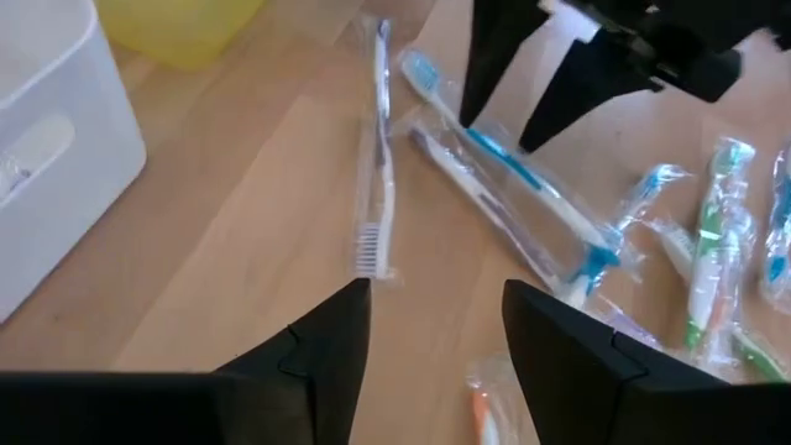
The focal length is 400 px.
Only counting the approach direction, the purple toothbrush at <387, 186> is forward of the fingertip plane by 12.6 centimetres.
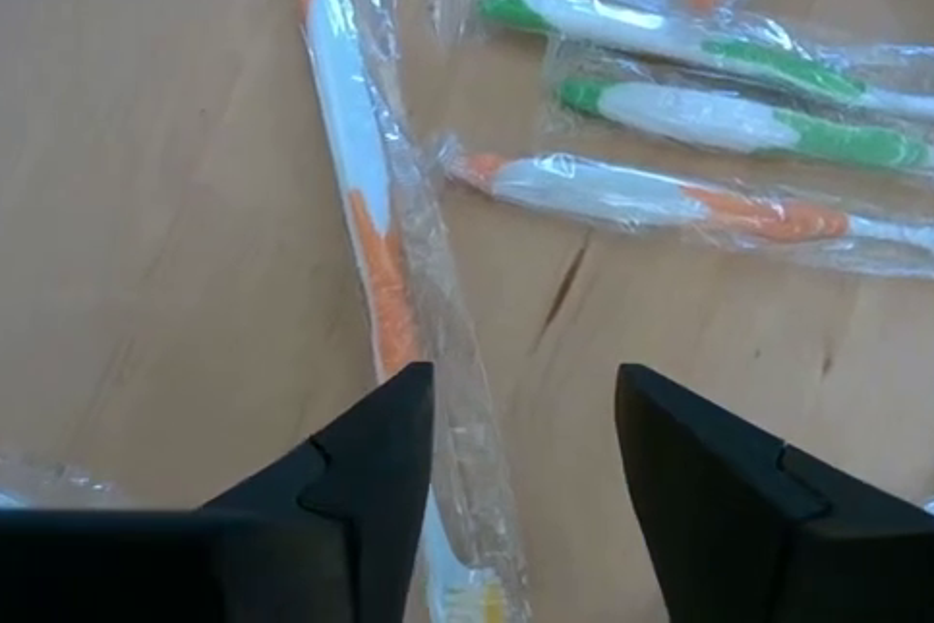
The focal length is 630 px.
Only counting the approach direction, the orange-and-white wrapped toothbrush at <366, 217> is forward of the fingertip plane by 5.2 centimetres.
